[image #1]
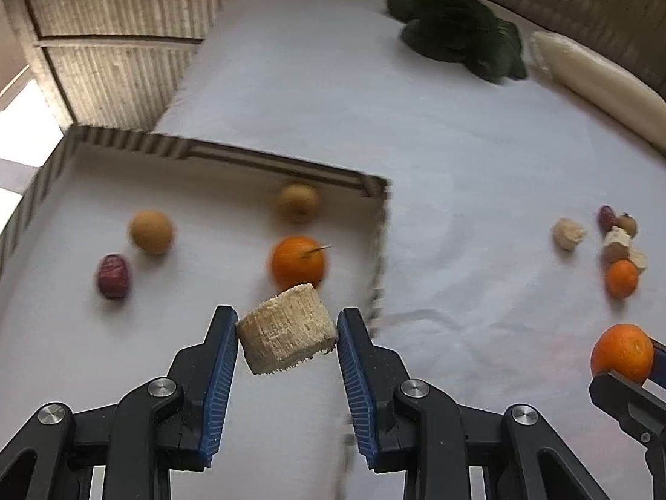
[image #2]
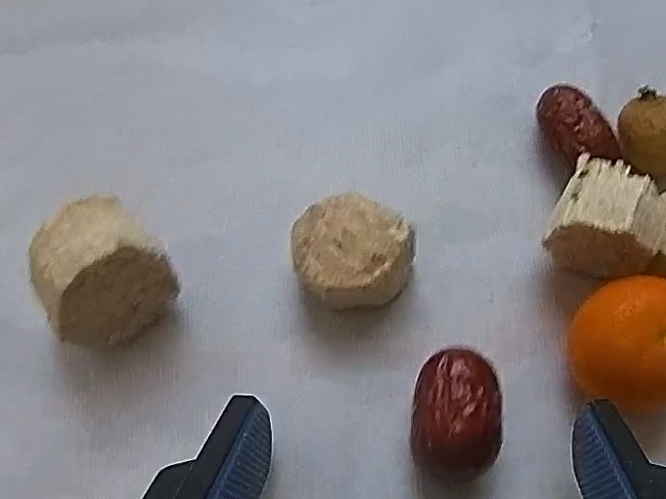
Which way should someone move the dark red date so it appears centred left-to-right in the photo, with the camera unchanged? Left
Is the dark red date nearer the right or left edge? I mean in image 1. Left
